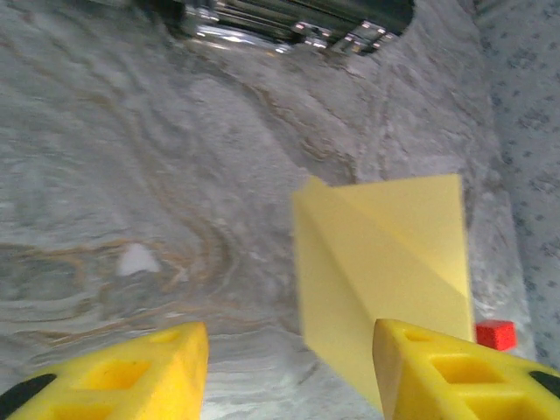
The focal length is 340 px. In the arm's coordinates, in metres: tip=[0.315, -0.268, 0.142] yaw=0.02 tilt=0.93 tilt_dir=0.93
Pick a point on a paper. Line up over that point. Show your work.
Paper: at (385, 262)
Spot straight below the gripper: (143, 316)
Gap right in the picture ≈ 0.085 m
Gap up in the picture ≈ 0.027 m
Picture right, in the arm's axes = (cos(yaw), sin(yaw)) = (cos(0.02), sin(0.02)) = (1.000, 0.020)
Picture up, in the arm's axes = (-sin(yaw), cos(yaw)) = (-0.020, 1.000)
Move = gap right * picture right + gap up * picture up = 0.085 * (1.000, 0.020) + 0.027 * (-0.020, 1.000) = (0.084, 0.029) m
Target = tip + move = (0.315, -0.268) + (0.084, 0.029) = (0.399, -0.239) m
Length of the move = sqrt(0.084^2 + 0.029^2) = 0.089 m
Lined up before moving (within 0.02 m)? 0.089 >= 0.02, so no
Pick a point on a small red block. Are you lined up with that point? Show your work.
Small red block: at (495, 333)
Spot straight below the gripper: (143, 316)
Gap right in the picture ≈ 0.381 m
Gap up in the picture ≈ -0.031 m
Picture right, in the arm's axes = (cos(yaw), sin(yaw)) = (cos(0.02), sin(0.02)) = (1.000, 0.020)
Picture up, in the arm's axes = (-sin(yaw), cos(yaw)) = (-0.020, 1.000)
Move = gap right * picture right + gap up * picture up = 0.381 * (1.000, 0.020) + (-0.031) * (-0.020, 1.000) = (0.382, -0.023) m
Target = tip + move = (0.315, -0.268) + (0.382, -0.023) = (0.697, -0.291) m
Length of the move = sqrt(0.382^2 + (-0.023)^2) = 0.383 m
Lined up (within 0.02 m)? 0.383 >= 0.02, so no
